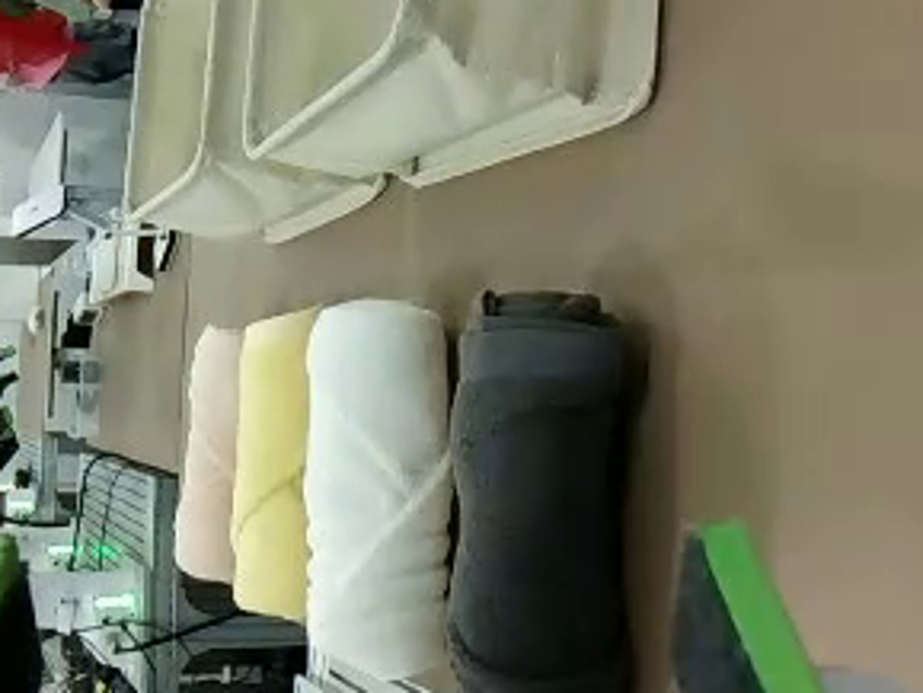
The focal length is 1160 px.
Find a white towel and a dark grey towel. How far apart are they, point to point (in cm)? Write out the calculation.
White towel: pixel (378, 471), depth ~ 64.0 cm
Dark grey towel: pixel (541, 410), depth ~ 48.6 cm
Difference in the image plane ~ 8.8 cm
Depth difference = 64.0 - 48.6 = 15.4 cm
Total distance = sqrt(difference in the image plane**2 + depth difference**2) = sqrt(8.8**2 + 15.4**2) = 17.7 cm
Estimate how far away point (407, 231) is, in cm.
77.9
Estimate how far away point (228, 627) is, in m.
2.171
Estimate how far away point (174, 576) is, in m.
2.064
